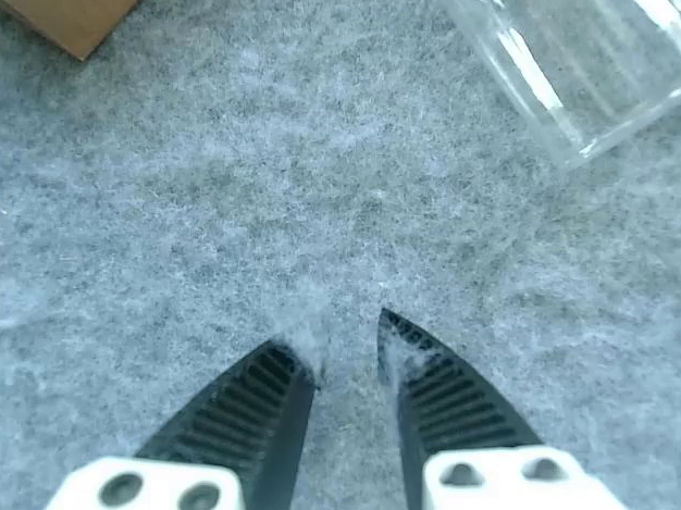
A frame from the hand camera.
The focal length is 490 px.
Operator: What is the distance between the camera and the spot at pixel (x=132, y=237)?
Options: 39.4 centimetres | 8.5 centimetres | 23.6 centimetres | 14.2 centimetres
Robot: 14.2 centimetres
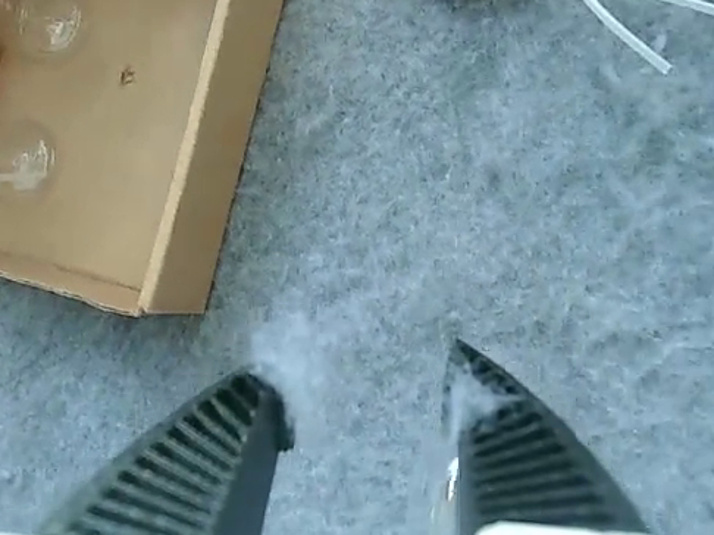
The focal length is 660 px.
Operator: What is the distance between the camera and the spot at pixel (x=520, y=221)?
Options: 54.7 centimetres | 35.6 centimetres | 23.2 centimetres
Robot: 23.2 centimetres
